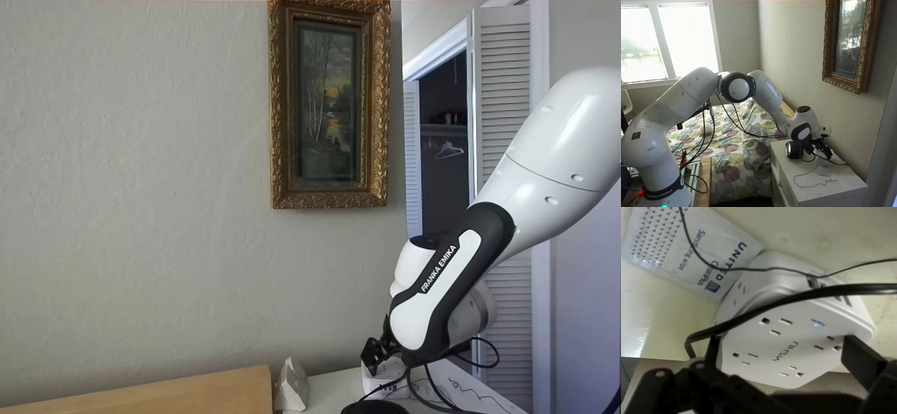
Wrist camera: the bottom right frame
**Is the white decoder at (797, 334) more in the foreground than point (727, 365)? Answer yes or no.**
Yes

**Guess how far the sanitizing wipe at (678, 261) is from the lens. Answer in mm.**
158 mm

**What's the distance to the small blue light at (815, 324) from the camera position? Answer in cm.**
15 cm

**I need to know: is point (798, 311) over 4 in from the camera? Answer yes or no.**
Yes

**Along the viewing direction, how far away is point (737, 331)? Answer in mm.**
153 mm

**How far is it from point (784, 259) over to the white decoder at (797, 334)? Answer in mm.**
52 mm

